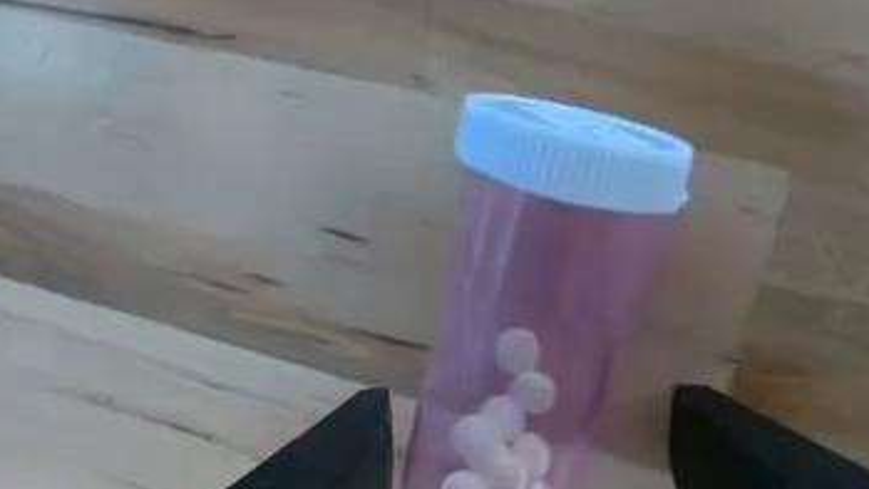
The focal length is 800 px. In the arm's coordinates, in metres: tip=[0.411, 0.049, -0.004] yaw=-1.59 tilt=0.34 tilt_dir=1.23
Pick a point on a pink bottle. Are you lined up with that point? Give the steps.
Pink bottle: at (579, 172)
Where the gripper would land: (547, 418)
Error right in the picture ≈ 0.006 m
Error up in the picture ≈ 0.036 m
Picture right, in the arm's axes = (cos(yaw), sin(yaw)) = (cos(-1.59), sin(-1.59)) = (-0.019, -1.000)
Picture up, in the arm's axes = (-sin(yaw), cos(yaw)) = (1.000, -0.019)
Move = error right × picture right + error up × picture up = 0.006 × (-0.019, -1.000) + 0.036 × (1.000, -0.019) = (0.036, -0.007) m
New position = tip + move = (0.411, 0.049) + (0.036, -0.007) = (0.447, 0.042) m
Length of the move = √(0.036² + (-0.007)²) = 0.037 m
Lined up (within 0.02 m)? 0.037 ≥ 0.02, so no
